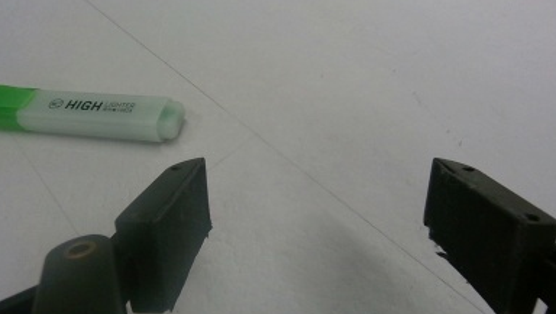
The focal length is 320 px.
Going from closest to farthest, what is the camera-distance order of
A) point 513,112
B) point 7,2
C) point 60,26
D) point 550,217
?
point 550,217 → point 513,112 → point 60,26 → point 7,2

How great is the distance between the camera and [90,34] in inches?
8.95

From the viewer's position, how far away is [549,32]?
223 mm

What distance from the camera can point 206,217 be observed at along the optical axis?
0.10m

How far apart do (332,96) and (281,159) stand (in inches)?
2.17

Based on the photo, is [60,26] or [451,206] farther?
[60,26]

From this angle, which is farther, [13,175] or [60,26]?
[60,26]

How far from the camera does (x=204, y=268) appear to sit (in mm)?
128

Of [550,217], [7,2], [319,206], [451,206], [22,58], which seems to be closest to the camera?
[550,217]

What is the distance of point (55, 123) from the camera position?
16.2 cm

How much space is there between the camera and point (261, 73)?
19.9 cm

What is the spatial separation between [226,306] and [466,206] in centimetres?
9.0

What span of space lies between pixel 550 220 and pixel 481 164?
10.4cm

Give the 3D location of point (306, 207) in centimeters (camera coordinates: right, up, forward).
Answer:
(1.3, -2.3, 14.3)

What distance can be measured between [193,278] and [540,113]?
206 mm

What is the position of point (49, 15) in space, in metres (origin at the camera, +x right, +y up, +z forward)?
(-0.172, 0.107, 0.244)

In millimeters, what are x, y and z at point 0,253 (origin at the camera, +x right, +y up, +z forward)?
(-115, -40, 134)

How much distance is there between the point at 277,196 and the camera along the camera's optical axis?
0.15 m

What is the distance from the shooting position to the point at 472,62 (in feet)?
0.67

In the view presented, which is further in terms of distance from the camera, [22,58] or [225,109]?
[22,58]

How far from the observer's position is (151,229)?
65 mm

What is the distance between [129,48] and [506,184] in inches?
9.39

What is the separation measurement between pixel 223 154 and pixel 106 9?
0.18m
